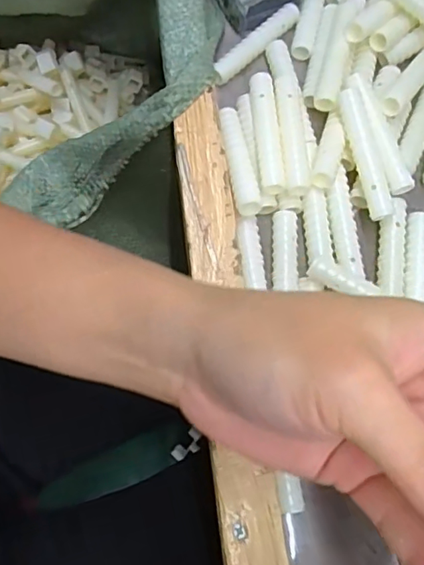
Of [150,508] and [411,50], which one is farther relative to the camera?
[150,508]

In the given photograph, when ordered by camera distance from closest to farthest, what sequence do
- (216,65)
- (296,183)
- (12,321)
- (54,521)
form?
(12,321), (296,183), (216,65), (54,521)

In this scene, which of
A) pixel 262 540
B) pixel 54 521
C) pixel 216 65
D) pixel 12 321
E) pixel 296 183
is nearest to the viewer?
pixel 12 321

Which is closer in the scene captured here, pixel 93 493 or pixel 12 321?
pixel 12 321

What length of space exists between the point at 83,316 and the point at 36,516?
292 mm

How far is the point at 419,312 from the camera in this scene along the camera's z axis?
175 millimetres

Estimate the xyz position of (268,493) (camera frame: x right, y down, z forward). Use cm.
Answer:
(2.6, 9.9, 25.2)

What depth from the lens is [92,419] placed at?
43.6 cm

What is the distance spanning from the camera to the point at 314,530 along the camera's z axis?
0.883ft

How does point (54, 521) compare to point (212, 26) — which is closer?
point (212, 26)

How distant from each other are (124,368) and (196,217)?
0.373 feet

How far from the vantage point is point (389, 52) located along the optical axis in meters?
0.342

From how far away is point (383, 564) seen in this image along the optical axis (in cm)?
26.8

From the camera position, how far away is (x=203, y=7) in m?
0.330

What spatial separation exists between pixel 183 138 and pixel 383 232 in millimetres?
130

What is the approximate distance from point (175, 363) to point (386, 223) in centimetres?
17.8

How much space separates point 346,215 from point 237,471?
158 millimetres

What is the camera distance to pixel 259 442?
0.187 meters

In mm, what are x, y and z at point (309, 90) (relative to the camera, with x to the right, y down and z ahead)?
(62, -124, 327)

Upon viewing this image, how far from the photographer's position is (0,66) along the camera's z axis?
0.549 metres

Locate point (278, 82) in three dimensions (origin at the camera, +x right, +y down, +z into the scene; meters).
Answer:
(0.041, -0.124, 0.314)

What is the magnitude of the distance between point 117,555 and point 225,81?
0.373 m

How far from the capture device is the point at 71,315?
8.02 inches
